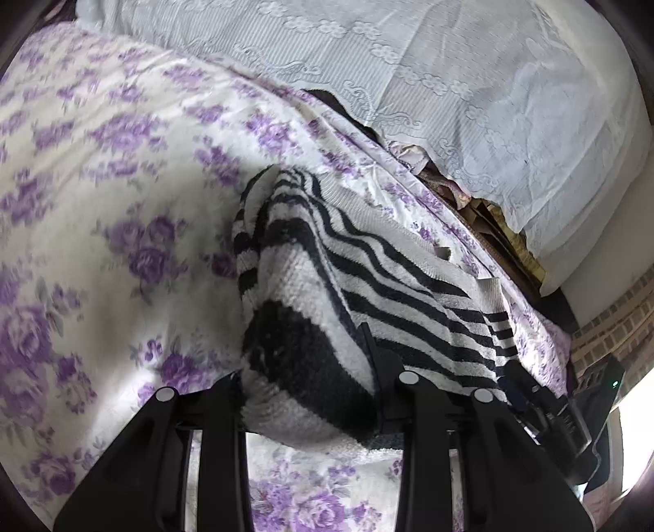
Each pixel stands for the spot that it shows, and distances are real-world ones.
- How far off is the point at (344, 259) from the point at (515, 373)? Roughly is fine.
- 18 cm.
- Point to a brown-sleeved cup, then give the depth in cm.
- I can't see the brown-sleeved cup here.
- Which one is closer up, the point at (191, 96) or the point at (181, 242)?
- The point at (181, 242).
